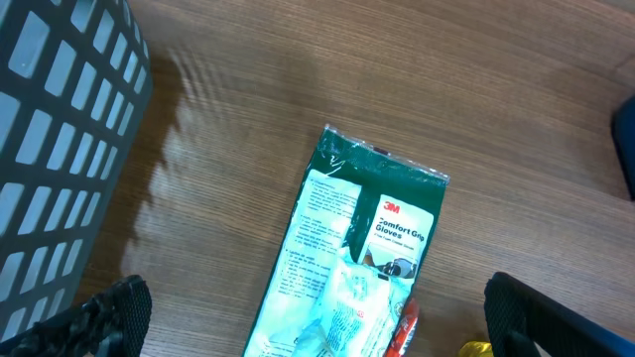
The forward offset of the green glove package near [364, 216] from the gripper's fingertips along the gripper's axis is 18 centimeters.
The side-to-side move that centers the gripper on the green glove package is 4 centimeters right.
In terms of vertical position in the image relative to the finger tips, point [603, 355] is further down.
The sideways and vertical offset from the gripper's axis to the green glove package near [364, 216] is 4 centimeters right and 9 centimeters down.
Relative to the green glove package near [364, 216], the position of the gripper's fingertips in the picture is lower.
